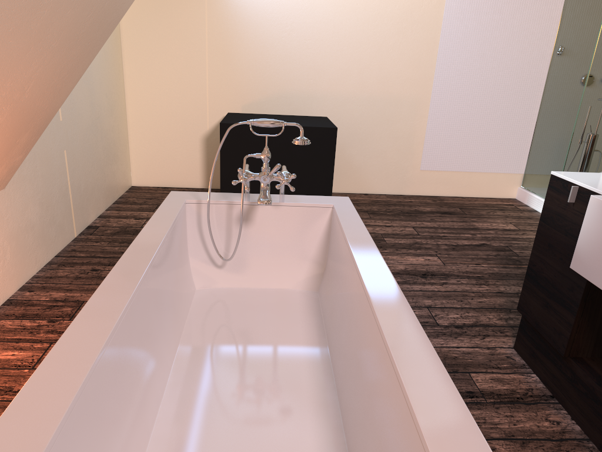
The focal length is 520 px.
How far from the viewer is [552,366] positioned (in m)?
2.13

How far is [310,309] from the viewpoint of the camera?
6.87ft

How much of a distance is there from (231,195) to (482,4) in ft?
11.9

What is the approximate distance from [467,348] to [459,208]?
105 inches

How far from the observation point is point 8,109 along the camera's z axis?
192 centimetres

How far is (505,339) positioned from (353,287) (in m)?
1.29

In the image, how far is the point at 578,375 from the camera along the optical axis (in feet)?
6.42

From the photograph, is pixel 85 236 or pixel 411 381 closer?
pixel 411 381

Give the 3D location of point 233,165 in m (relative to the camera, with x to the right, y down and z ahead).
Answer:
(-0.52, -0.62, 3.95)

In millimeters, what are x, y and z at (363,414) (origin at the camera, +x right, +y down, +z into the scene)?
(158, 426, 1330)

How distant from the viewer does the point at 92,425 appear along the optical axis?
101 centimetres

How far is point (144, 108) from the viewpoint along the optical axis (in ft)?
15.9

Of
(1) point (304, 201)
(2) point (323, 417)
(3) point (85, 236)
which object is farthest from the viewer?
(3) point (85, 236)

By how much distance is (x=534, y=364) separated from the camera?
227cm

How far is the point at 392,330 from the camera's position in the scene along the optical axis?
1.20 metres

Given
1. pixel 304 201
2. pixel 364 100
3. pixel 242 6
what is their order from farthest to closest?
pixel 364 100, pixel 242 6, pixel 304 201

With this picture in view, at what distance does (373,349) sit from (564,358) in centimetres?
117

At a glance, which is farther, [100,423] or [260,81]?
[260,81]

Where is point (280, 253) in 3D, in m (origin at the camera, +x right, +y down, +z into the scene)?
(-0.09, 0.03, 2.26)

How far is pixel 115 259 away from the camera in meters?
3.27

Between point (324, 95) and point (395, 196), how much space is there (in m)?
1.21

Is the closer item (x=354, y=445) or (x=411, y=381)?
(x=411, y=381)

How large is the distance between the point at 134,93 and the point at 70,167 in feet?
5.12
